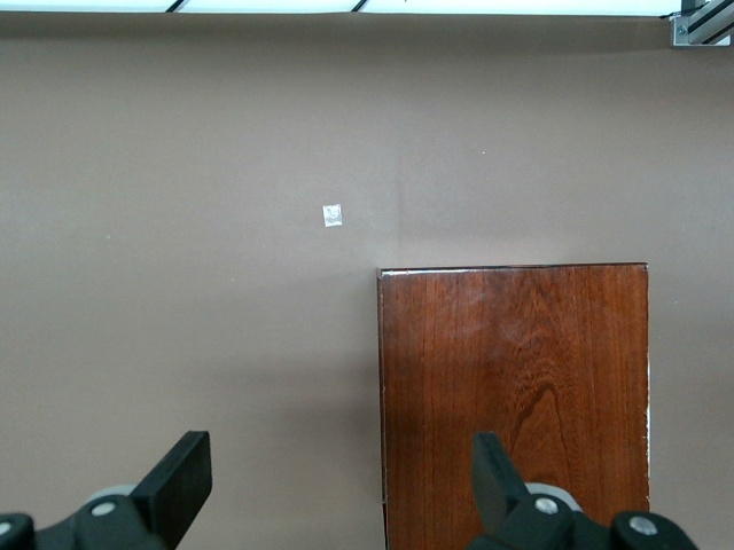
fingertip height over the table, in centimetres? I'd estimate 46.5cm.
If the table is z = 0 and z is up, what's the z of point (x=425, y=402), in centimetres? It's 21.0cm up.
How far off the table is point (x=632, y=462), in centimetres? It's 21.0cm up.
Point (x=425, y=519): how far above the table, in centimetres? Its height is 21.0cm.
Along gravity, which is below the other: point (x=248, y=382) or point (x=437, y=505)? It's point (x=248, y=382).
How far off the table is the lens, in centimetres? It's 62.8cm up.
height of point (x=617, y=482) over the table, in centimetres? It's 21.0cm up.
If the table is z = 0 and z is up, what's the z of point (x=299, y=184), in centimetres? It's 0.0cm up.
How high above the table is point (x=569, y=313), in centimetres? It's 21.0cm up.
